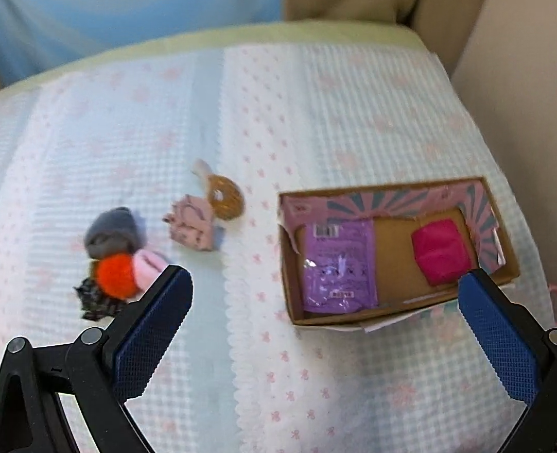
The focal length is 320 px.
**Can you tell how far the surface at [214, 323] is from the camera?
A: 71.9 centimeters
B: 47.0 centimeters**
B

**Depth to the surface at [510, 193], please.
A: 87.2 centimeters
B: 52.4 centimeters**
B

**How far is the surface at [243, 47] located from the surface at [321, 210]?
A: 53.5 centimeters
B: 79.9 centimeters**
A

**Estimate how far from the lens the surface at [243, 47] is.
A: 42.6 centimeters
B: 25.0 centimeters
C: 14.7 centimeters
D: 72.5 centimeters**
D

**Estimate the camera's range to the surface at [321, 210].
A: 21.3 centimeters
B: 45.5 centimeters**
B

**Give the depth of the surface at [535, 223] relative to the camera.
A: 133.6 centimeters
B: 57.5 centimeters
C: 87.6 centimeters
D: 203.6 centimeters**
B

